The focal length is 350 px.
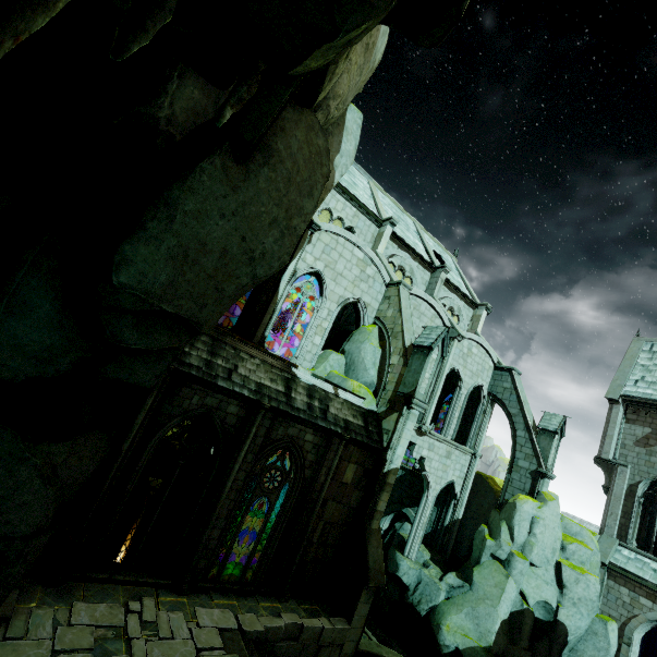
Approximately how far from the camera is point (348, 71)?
10.3 metres

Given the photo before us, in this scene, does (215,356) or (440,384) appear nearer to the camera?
(215,356)

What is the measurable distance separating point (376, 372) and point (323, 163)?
10.0 metres

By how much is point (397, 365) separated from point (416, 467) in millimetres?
14522

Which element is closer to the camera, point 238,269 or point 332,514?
point 238,269

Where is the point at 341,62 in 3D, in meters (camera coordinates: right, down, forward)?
(0.28, -5.55, 7.32)

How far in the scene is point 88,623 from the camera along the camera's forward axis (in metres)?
7.82

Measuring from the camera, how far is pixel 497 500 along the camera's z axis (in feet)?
71.6

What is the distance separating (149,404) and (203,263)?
14.9 feet

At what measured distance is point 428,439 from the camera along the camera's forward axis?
2125 centimetres

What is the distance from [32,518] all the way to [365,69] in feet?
50.2

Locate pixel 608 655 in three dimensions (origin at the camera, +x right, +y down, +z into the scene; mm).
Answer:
(13190, 15395, 16074)

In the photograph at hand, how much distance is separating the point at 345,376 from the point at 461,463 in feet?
38.8

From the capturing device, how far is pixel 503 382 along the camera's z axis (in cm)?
2392

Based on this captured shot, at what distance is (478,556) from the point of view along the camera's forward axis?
18825 millimetres

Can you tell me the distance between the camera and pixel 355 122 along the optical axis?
13.1 metres

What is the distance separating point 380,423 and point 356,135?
38.0 ft

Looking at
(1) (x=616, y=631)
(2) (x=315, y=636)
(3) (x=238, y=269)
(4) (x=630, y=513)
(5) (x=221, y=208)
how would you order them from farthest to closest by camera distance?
1. (4) (x=630, y=513)
2. (1) (x=616, y=631)
3. (2) (x=315, y=636)
4. (3) (x=238, y=269)
5. (5) (x=221, y=208)

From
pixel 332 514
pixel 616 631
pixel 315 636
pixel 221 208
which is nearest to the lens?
pixel 221 208

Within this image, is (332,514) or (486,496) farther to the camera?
(486,496)

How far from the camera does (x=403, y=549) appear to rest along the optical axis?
2104 cm

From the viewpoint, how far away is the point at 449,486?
23108 mm

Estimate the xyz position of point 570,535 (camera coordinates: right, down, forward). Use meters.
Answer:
(13.40, 11.47, 18.99)
